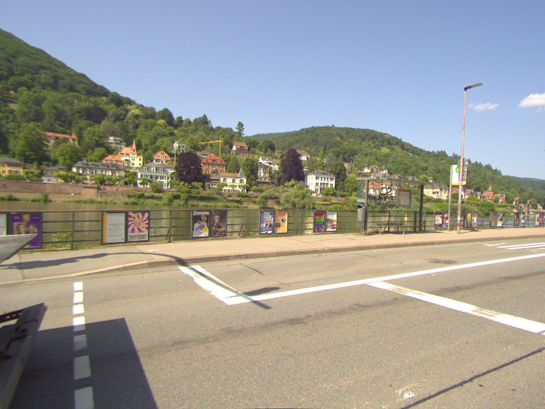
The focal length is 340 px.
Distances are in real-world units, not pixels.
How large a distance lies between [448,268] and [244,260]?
4.81m

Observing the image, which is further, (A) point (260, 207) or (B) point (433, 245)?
(A) point (260, 207)

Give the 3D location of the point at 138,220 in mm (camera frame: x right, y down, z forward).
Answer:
(-4087, 474, 10425)

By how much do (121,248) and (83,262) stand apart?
56.8 inches

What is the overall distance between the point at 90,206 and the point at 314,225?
28.3ft

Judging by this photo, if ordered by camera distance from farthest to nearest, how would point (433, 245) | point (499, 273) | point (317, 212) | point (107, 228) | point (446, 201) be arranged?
point (446, 201) → point (317, 212) → point (433, 245) → point (107, 228) → point (499, 273)

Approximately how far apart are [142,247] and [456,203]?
1493 cm

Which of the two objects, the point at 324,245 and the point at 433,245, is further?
the point at 433,245

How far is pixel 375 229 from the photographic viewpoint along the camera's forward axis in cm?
1582

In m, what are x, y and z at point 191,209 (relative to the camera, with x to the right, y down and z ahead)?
(-2.73, 0.16, 11.47)

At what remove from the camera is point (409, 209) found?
1685cm

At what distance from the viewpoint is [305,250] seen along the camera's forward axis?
9.97 metres

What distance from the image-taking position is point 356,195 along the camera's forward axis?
49.5ft

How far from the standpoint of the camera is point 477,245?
11720 mm

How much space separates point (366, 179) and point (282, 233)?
4594mm

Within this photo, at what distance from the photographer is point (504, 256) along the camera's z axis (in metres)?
9.64

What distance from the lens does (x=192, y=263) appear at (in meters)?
7.81

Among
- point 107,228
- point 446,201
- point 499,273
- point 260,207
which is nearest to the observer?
point 499,273

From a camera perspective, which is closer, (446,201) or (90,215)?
(90,215)

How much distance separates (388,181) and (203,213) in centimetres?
937

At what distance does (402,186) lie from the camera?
652 inches

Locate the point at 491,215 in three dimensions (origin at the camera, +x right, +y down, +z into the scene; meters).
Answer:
(14.05, 0.66, 21.07)

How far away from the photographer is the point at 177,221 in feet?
36.8
